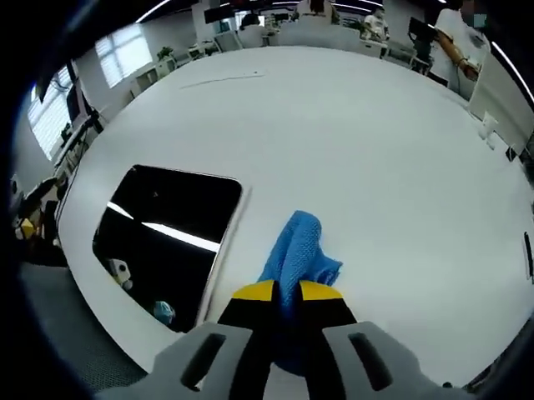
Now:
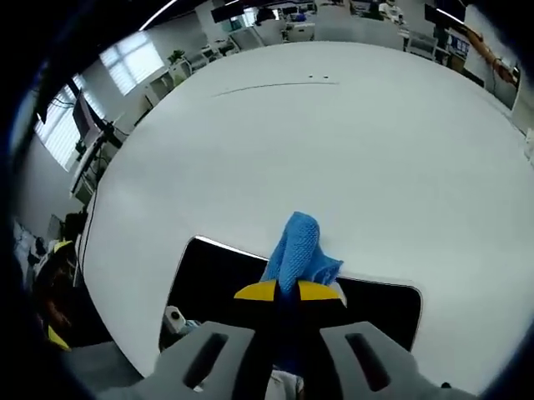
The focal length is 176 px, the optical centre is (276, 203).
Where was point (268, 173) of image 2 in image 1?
[180, 129]
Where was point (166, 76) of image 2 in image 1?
[152, 72]
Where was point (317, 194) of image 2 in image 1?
[199, 135]
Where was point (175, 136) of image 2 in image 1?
[141, 117]
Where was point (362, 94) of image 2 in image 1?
[274, 79]
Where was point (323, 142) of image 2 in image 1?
[220, 109]
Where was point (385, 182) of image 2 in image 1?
[247, 124]
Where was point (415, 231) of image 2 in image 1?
[258, 148]
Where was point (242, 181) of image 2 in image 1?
[165, 135]
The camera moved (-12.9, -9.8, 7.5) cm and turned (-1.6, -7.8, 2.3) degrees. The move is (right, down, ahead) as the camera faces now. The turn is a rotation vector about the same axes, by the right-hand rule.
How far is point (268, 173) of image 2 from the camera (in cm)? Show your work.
In image 1: (180, 129)
Lens distortion: too large to triangulate
Estimated depth ≈ 19.9 cm
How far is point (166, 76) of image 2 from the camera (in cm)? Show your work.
In image 1: (152, 72)
Lens distortion: too large to triangulate
Estimated depth ≈ 262.9 cm
